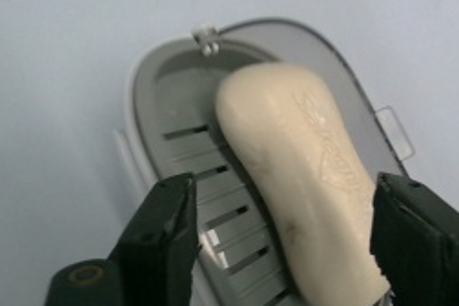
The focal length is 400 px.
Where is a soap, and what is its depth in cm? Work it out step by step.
Location: (281, 122)
Opposite edges: (268, 206), (360, 162)
Apparent size = √((360 - 268)² + (206 - 162)²) = 102 px
True size ≈ 3.8 cm
Distance from the camera = focal length × true size / apparent size = 400 × 3.8 / 102 = 14.9 cm
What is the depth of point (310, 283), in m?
0.141
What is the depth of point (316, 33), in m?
0.202
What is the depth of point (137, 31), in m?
0.182
